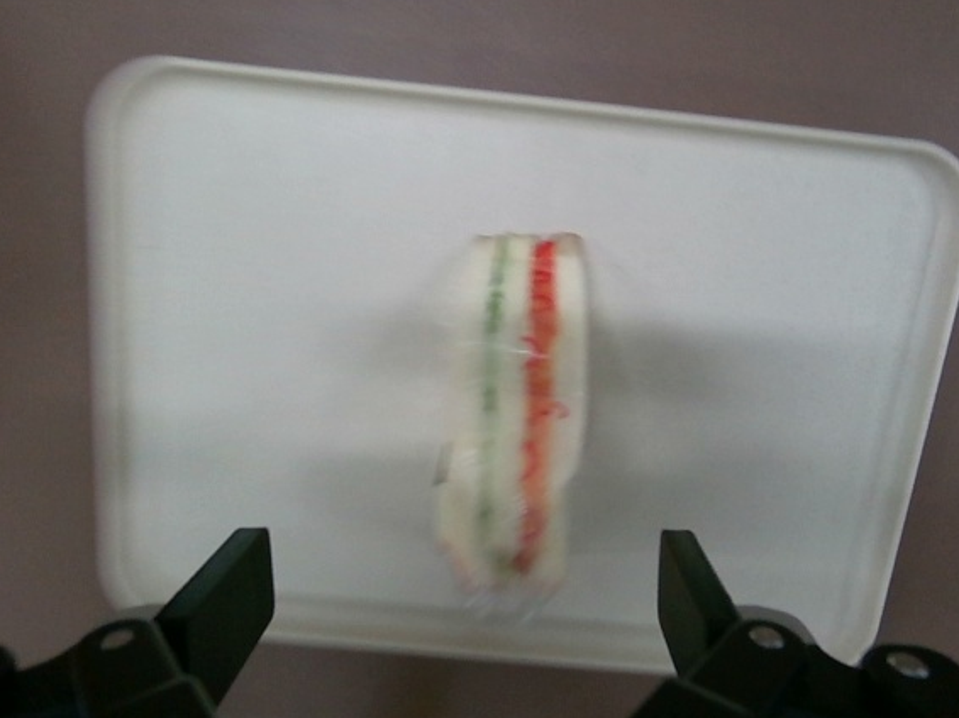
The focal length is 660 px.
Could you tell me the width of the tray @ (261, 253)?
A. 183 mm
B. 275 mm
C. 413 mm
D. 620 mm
B. 275 mm
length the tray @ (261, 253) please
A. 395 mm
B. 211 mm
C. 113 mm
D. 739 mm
A. 395 mm
